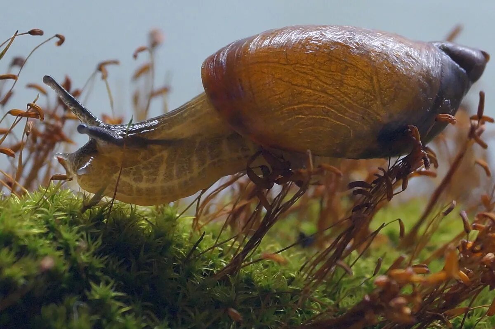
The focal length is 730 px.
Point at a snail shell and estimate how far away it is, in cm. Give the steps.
Pixel: (338, 89)
Edge pixels: (205, 89), (478, 77)
Size in the image = sqrt((478 - 205)^2 + (89 - 77)^2) = 273 px
Actual size ≈ 1.2 cm
Depth = focal length * actual size / size in the image = 730 * 1.2 / 273 = 3.2 cm
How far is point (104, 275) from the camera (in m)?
0.030
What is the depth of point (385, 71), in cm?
3.2
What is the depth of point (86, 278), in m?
0.029
